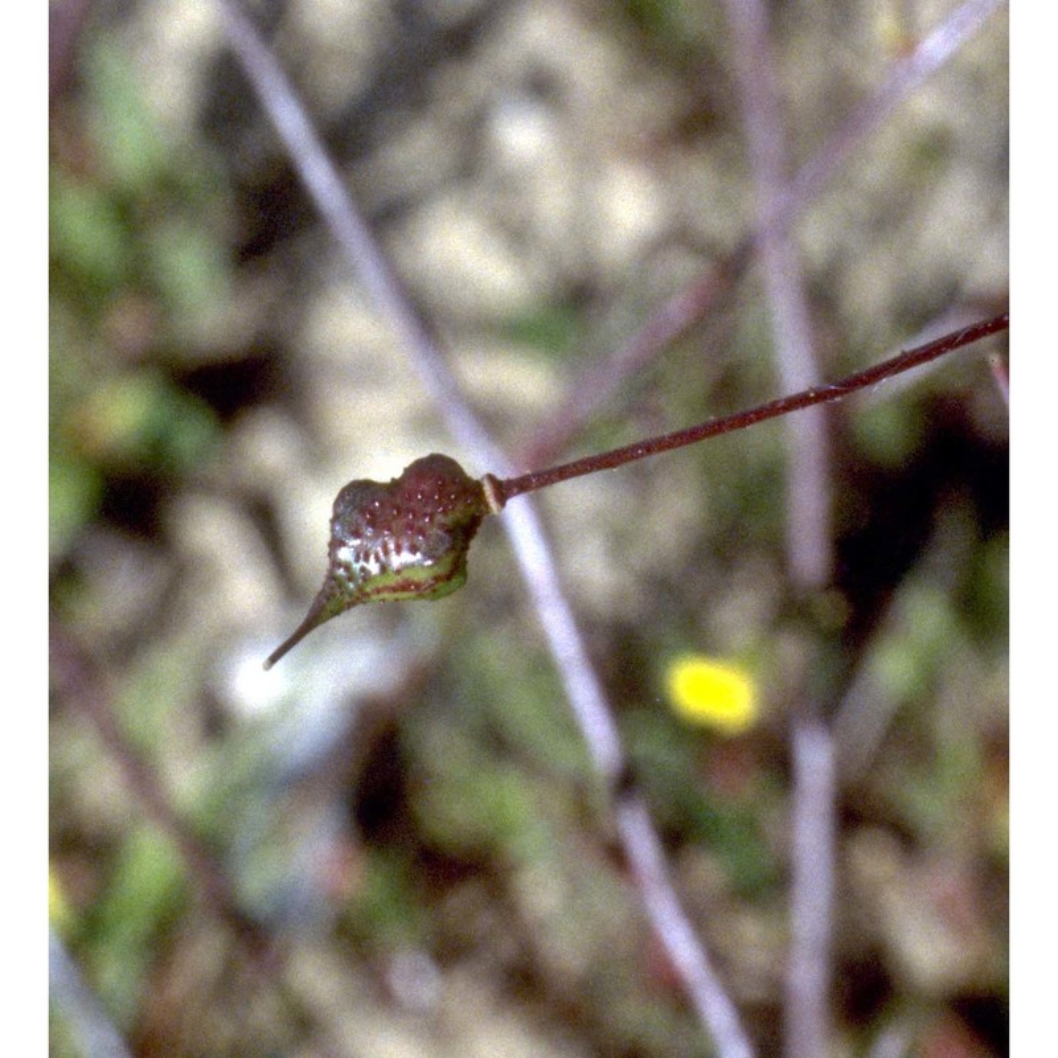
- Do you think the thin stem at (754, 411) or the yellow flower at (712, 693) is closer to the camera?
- The thin stem is closer to the camera.
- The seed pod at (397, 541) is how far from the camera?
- Its depth is about 5.5 centimeters.
